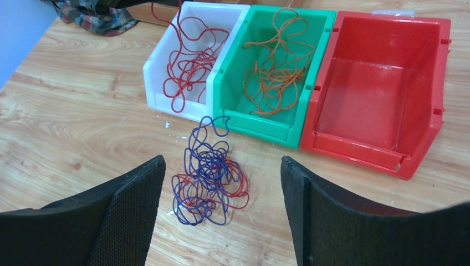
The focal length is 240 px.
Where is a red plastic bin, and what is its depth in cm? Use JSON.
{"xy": [374, 122], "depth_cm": 31.1}
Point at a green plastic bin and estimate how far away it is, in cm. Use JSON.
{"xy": [278, 128], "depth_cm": 29.6}
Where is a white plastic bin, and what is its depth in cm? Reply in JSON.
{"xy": [222, 16], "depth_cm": 37.9}
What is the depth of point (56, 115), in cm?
47.3
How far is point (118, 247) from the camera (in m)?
0.088
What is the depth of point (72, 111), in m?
0.466
